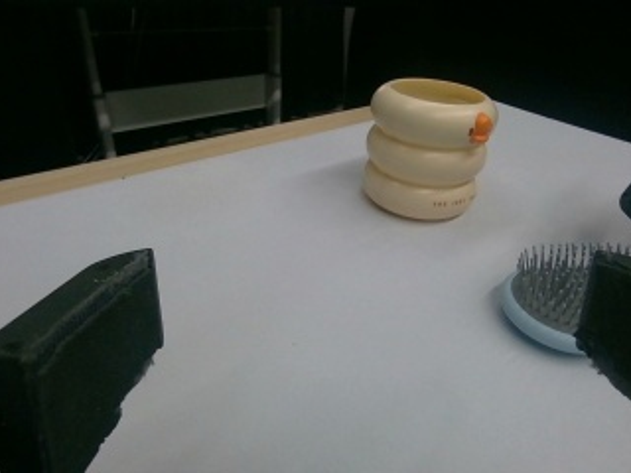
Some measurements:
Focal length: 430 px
between pixel (127,26) and pixel (271,284) which is further from camera
Pixel (127,26)
between pixel (204,424) and pixel (93,176) which is further from camera
Pixel (93,176)
between pixel (622,408) and pixel (420,286) which is further from camera
Pixel (420,286)
How far off is pixel (509,405) from whoever took this picture?
8.5 inches
Kindly provide the distance between pixel (271,284) and pixel (622,408).
8.3 inches
